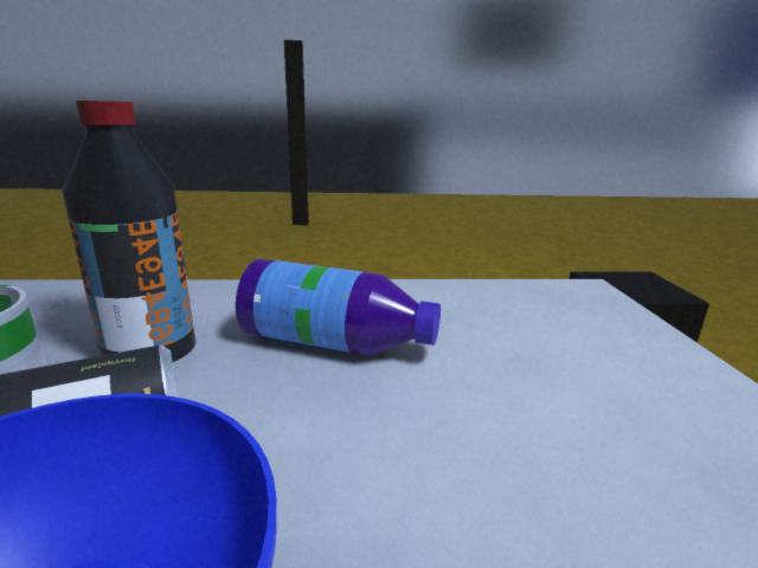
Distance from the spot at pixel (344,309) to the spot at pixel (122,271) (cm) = 14.1
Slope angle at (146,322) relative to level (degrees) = 90
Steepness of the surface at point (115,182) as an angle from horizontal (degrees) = 61
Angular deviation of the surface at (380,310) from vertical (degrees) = 29
